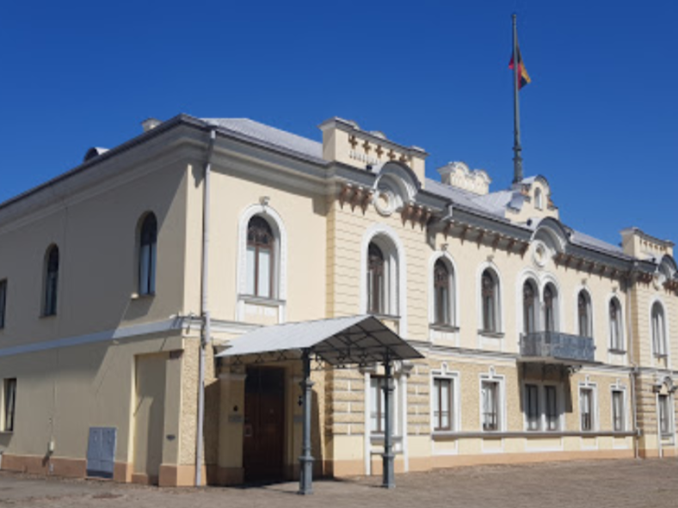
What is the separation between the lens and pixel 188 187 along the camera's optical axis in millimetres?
19175

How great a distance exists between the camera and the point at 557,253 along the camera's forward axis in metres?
30.0

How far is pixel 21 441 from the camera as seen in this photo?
23.7m

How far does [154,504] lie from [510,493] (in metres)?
7.34

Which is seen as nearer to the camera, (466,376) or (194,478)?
(194,478)

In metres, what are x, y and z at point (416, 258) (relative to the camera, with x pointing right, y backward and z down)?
(2.24, -24.16, 0.13)

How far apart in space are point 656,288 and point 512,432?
12.3 m

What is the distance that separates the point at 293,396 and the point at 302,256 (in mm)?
3569

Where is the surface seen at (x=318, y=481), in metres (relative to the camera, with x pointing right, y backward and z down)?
(-0.47, -19.32, 5.32)

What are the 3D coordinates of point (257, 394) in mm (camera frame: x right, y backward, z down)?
(-1979, -20237, 3436)

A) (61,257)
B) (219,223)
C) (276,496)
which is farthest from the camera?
(61,257)

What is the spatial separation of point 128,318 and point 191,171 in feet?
13.0

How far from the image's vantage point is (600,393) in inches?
1225

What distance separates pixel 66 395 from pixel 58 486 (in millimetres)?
4215

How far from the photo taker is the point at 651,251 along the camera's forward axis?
3590 cm

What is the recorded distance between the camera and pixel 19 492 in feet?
55.0

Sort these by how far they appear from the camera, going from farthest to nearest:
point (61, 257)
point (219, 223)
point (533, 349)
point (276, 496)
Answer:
point (533, 349), point (61, 257), point (219, 223), point (276, 496)

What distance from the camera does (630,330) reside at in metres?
33.3

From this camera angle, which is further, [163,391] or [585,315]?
[585,315]

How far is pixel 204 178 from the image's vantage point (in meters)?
19.4

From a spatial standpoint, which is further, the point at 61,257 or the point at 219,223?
the point at 61,257

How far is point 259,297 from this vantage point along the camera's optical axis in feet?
66.0

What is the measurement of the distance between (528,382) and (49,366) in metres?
15.3
